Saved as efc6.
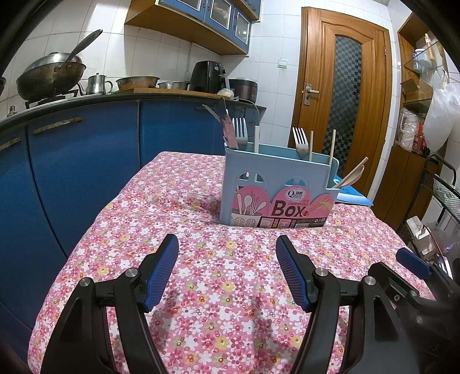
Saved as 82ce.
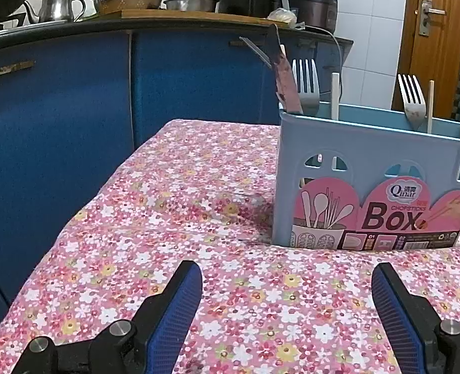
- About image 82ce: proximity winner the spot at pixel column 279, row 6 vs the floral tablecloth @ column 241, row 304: The floral tablecloth @ column 241, row 304
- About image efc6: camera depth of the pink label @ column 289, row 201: 23.8 cm
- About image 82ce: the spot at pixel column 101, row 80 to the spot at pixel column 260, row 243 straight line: 44.6 cm
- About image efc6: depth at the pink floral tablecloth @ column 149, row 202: 28.7 cm
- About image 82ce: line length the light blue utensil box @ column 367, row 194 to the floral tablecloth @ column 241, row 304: 12.5 cm
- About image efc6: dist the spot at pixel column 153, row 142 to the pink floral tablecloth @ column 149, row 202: 40.0 cm
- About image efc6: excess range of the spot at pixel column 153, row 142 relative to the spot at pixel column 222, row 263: 41.2 cm
